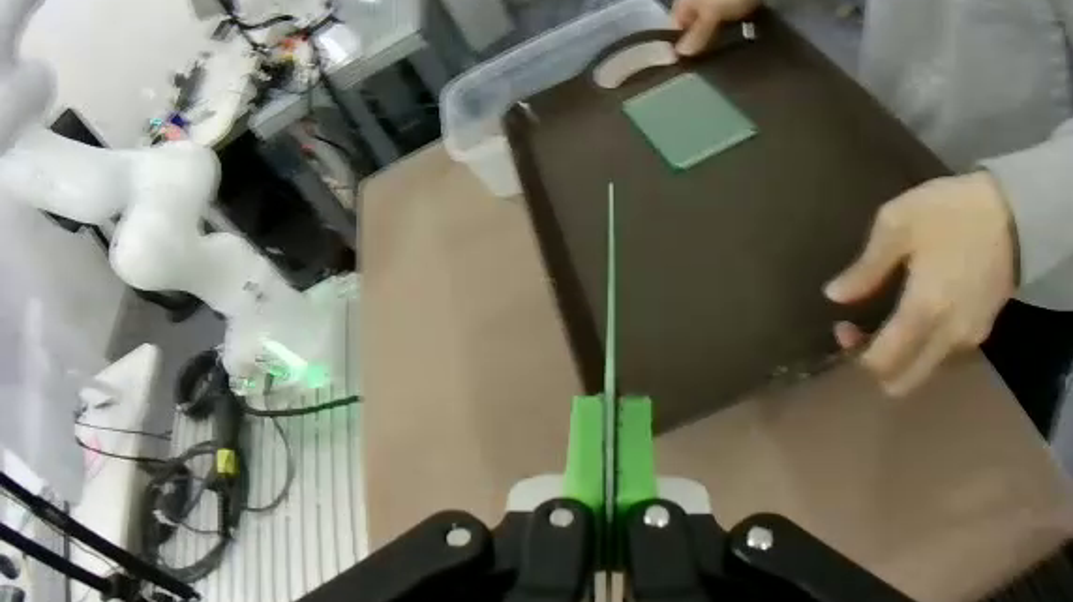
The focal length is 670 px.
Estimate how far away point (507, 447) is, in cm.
62.8
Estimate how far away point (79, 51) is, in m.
2.546
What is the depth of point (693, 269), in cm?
47.9
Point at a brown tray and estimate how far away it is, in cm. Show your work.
Pixel: (732, 242)
Endpoints: (547, 272), (926, 152)
Size in pixels = √((926 - 547)² + (272 - 152)²) = 398 px
True size ≈ 29.4 cm
Depth = focal length × true size / size in pixels = 670 × 29.4 / 398 = 49.5 cm
